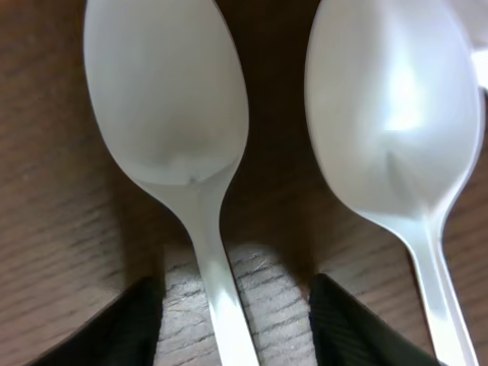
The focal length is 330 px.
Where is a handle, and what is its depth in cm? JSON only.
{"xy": [450, 337], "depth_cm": 10.4}
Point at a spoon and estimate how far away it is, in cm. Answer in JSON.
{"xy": [393, 102], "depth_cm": 8.0}
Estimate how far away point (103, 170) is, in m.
0.09
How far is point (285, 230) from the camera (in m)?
0.09
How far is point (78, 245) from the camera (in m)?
0.09
